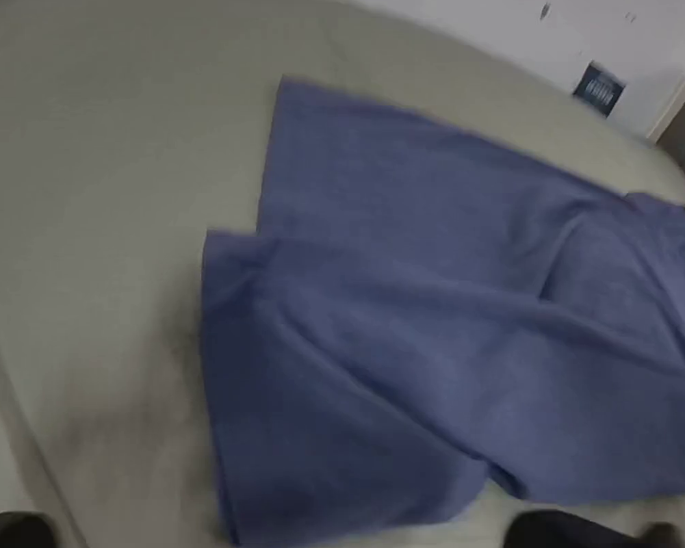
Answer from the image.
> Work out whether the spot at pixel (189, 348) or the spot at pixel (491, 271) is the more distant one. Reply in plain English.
Checking the spot at pixel (189, 348) against the spot at pixel (491, 271), the farther from the camera turns out to be the spot at pixel (491, 271).
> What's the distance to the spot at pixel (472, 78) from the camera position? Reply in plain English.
From the look of it, the spot at pixel (472, 78) is 0.452 meters from the camera.
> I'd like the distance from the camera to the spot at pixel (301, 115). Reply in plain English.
In this image, the depth of the spot at pixel (301, 115) is roughly 0.282 meters.
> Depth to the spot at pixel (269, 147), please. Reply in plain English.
The z-distance from the camera to the spot at pixel (269, 147) is 0.250 meters.
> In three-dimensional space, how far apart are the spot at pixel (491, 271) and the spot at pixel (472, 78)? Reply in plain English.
The direct distance between the spot at pixel (491, 271) and the spot at pixel (472, 78) works out to 0.337 meters.
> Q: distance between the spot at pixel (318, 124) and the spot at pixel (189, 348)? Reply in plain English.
The estimated distance from the spot at pixel (189, 348) to the spot at pixel (318, 124) is 0.197 meters.
